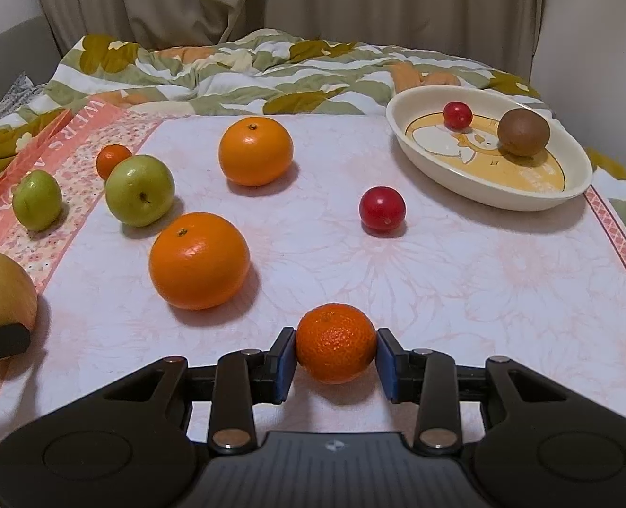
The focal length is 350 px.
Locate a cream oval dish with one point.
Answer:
(494, 189)

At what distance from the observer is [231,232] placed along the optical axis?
18.6 centimetres

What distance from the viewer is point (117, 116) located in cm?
43.0

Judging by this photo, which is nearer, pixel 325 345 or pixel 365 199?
pixel 325 345

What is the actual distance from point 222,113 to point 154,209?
58.9 cm

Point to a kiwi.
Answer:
(524,131)

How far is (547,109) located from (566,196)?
31.23 inches

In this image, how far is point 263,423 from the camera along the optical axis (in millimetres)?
154

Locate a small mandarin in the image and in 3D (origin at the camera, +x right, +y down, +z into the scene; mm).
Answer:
(336,342), at (8, 32, 125)

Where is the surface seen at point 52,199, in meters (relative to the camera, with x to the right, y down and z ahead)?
(-0.229, -0.047, 0.245)

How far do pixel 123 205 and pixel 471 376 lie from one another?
234mm

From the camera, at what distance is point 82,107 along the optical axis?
2.574 feet

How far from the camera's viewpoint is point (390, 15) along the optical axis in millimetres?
1137

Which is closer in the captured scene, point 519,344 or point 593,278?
point 519,344

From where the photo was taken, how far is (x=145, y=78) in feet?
2.837

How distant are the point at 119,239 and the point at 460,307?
0.243m

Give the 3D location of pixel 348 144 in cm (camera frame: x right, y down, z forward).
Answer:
(3.2, -10.1, 31.2)

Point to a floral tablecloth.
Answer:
(471, 283)

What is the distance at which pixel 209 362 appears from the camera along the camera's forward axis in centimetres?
17.6

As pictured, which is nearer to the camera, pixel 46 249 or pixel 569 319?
pixel 569 319

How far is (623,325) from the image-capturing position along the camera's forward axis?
6.66 inches

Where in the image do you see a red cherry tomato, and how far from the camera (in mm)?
(382, 210), 222 mm
